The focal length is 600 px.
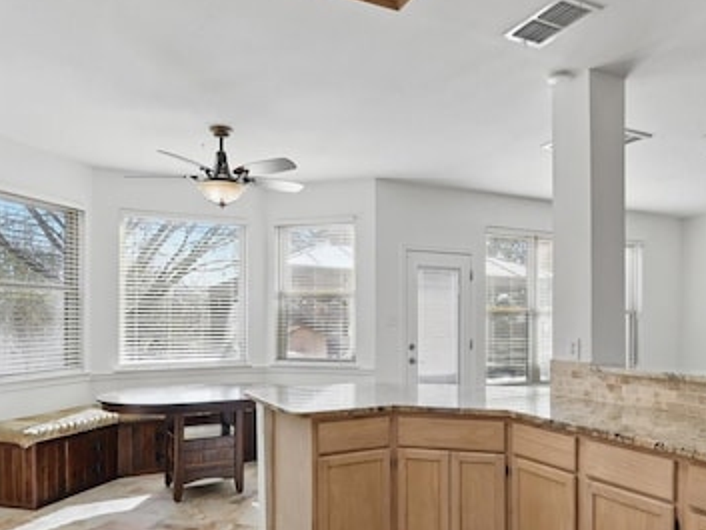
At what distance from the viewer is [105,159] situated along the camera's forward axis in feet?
18.1

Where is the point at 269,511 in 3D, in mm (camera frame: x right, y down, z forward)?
(-490, 1453, 3468)

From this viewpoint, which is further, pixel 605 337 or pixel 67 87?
pixel 67 87

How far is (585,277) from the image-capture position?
3.31 metres

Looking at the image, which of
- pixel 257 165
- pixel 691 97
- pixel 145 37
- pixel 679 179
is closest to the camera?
pixel 145 37

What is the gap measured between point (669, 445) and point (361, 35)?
2342 mm

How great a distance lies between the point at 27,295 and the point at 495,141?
4037mm

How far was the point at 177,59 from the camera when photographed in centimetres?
345

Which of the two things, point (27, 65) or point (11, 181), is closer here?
point (27, 65)

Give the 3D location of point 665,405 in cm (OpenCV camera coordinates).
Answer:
(146, 66, 271)

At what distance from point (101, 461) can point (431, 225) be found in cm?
385

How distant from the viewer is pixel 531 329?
692 centimetres

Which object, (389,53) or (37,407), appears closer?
(389,53)

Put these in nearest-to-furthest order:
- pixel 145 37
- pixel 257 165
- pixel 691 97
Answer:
pixel 145 37
pixel 691 97
pixel 257 165

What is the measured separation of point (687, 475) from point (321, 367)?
4419mm

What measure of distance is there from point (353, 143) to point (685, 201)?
4274 mm

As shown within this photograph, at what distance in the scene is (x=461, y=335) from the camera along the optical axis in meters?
6.44

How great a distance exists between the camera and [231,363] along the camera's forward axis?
6.22 metres

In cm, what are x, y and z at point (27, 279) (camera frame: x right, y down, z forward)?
(-270, 14, 517)

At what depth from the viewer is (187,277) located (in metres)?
6.15

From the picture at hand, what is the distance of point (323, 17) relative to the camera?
9.72 ft

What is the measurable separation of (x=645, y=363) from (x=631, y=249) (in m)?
1.50

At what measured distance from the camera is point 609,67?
3355 mm
